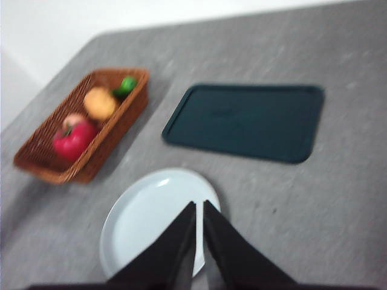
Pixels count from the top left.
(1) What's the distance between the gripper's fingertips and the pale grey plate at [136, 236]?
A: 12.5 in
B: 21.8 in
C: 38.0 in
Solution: A
